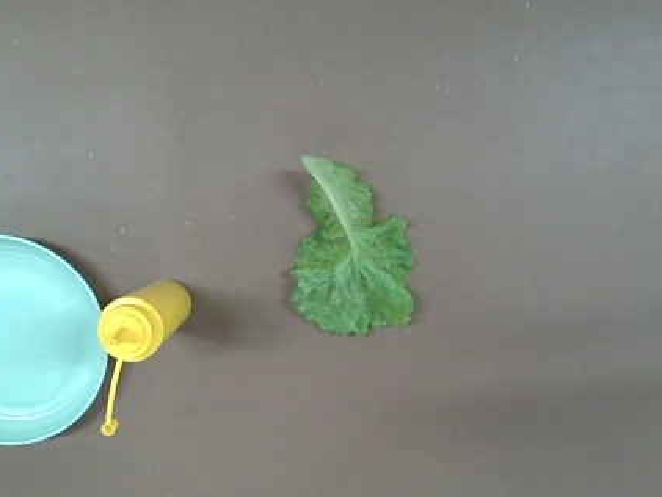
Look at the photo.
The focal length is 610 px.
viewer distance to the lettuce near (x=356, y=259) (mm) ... 546
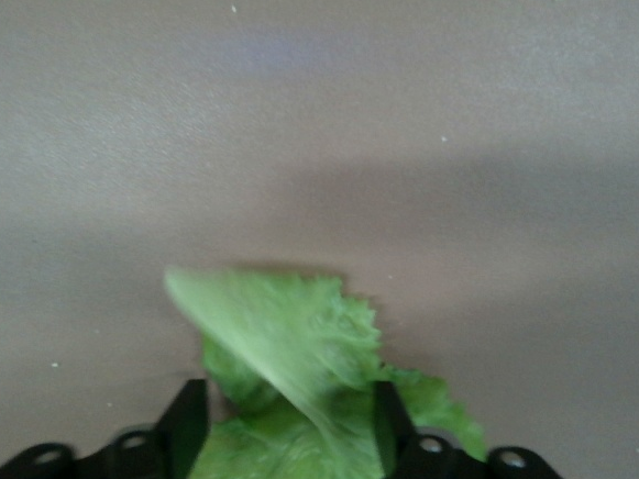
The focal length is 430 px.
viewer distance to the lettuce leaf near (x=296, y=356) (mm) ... 137
